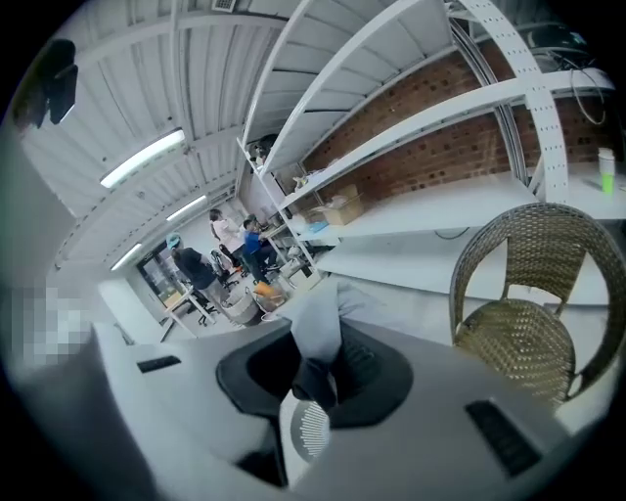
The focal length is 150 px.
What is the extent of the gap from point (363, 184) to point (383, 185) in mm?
234

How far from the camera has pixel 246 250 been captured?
7.226 ft

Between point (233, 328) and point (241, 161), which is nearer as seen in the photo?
point (233, 328)

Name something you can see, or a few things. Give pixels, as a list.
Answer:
- cloth [318,333]

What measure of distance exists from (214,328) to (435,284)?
308.5cm

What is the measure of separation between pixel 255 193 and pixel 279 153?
5.082 feet

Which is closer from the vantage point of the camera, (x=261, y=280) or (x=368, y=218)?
(x=368, y=218)

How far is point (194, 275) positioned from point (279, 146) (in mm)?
1742

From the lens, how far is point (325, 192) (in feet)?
6.225

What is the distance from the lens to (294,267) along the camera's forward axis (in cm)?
216.8

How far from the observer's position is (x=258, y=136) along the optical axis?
1354 mm

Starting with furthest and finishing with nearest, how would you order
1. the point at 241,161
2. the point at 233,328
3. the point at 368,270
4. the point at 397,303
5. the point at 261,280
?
the point at 241,161 → the point at 261,280 → the point at 233,328 → the point at 368,270 → the point at 397,303

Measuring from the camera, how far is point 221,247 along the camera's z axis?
382.7 cm

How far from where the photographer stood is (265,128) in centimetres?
128.1

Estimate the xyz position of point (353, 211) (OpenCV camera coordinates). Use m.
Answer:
(0.308, -0.283, 1.132)

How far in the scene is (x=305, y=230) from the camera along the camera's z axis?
1.622m

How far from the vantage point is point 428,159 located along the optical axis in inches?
32.58

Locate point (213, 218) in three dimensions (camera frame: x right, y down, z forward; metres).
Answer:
(-1.604, -0.438, 1.969)
